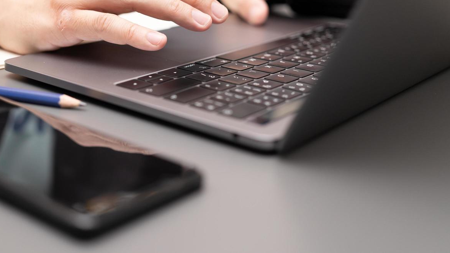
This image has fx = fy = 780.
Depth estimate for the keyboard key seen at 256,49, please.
about 56.4 centimetres
